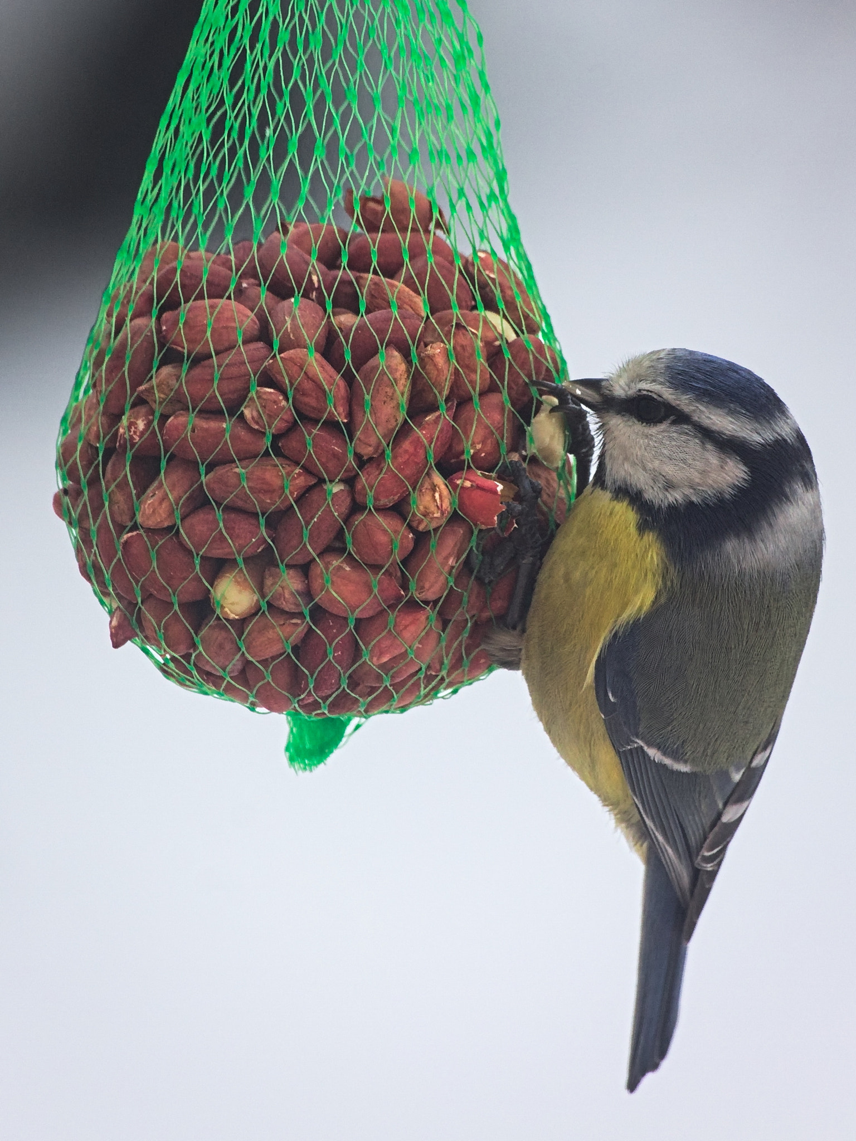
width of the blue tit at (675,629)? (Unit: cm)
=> Close to 4.2 cm.
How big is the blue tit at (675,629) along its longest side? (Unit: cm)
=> It's 11.0 cm long.
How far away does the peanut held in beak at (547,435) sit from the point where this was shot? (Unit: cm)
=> Somewhere near 26.5 cm.
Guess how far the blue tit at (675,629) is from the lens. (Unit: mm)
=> Estimated at 274 mm.
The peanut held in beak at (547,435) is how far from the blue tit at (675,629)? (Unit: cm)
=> Close to 3.6 cm.
